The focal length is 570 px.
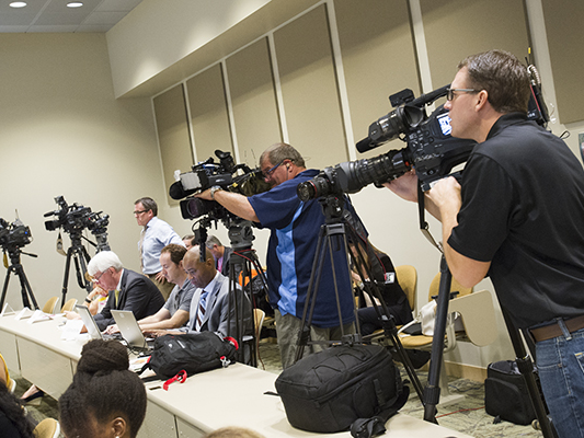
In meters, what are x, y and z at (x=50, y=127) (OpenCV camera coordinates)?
(-2.98, -1.13, 7.06)

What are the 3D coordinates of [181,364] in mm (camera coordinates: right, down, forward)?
(-437, 573, 2245)

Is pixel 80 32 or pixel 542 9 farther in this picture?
pixel 80 32

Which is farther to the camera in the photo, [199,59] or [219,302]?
[199,59]

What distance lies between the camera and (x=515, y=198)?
1156 mm

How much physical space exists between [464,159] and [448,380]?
2.60 metres

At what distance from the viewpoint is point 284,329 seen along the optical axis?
99.1 inches

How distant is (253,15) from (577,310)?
4.25 meters

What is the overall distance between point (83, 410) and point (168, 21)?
209 inches

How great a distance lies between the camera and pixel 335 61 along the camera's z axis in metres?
4.53

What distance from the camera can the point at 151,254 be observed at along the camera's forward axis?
5387 millimetres

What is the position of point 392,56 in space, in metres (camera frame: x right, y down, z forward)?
(0.71, -1.15, 3.98)

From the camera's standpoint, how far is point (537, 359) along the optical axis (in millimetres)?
1244

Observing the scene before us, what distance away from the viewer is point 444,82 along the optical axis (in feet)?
11.9

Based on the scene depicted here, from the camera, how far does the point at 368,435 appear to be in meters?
1.44

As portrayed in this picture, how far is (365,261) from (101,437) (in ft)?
4.06

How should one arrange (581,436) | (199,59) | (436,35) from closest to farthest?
(581,436) < (436,35) < (199,59)

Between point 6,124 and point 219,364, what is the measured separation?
572 cm

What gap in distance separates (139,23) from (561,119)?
16.7 feet

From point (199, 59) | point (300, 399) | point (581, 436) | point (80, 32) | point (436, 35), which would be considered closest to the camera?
point (581, 436)

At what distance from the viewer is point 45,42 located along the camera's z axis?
7057mm

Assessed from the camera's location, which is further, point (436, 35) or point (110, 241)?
point (110, 241)

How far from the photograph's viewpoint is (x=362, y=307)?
3974 mm
